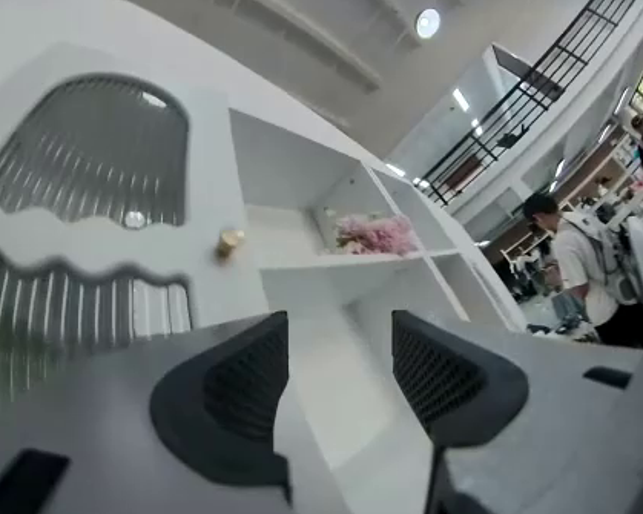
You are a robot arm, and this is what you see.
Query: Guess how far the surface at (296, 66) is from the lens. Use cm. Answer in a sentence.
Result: From where the picture was taken, the surface at (296, 66) is about 342.1 cm away.
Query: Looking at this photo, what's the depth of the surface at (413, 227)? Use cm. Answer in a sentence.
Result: The estimated depth of the surface at (413, 227) from the camera is 76.2 cm.
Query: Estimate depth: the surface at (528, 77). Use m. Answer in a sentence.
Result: Seen from the camera, the surface at (528, 77) lies at a depth of 2.390 m.
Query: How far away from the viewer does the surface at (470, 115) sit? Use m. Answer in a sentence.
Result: Measured from the camera, the surface at (470, 115) is 4.283 m away.
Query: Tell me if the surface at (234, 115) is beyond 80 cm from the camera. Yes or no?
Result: no
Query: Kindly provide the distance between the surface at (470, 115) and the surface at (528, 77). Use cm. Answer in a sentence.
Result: The surface at (470, 115) and the surface at (528, 77) are 191.7 cm apart.
